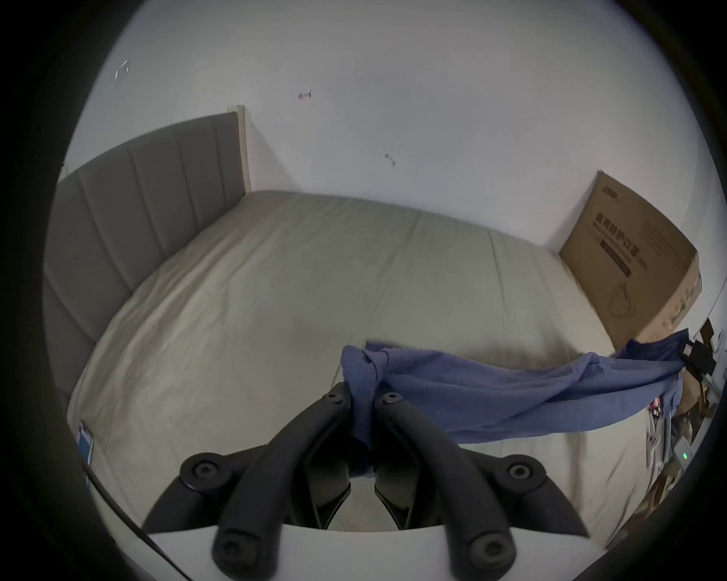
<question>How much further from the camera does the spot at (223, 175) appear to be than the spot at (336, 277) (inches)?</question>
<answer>5.9 in.</answer>
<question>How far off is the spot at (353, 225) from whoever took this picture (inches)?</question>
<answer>Roughly 24.2 in.</answer>
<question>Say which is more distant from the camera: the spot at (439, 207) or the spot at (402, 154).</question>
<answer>The spot at (439, 207), by depth.</answer>
